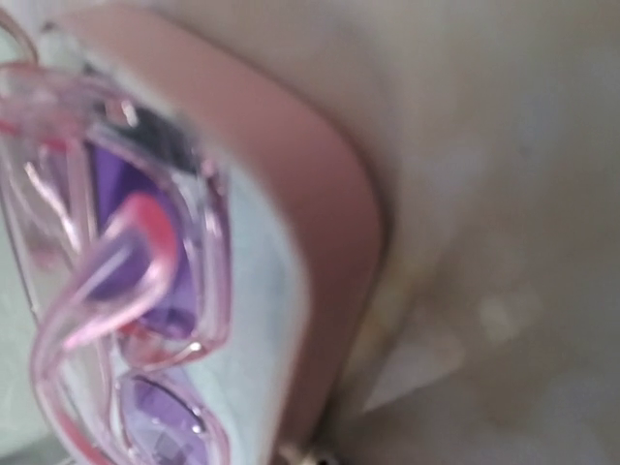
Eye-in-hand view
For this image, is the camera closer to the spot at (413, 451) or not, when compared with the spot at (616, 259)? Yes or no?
No.
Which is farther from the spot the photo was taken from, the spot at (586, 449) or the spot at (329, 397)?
spot at (329, 397)
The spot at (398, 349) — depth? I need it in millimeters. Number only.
62
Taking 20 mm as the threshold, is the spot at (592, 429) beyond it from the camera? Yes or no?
Yes.
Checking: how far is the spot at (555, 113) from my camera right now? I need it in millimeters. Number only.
36
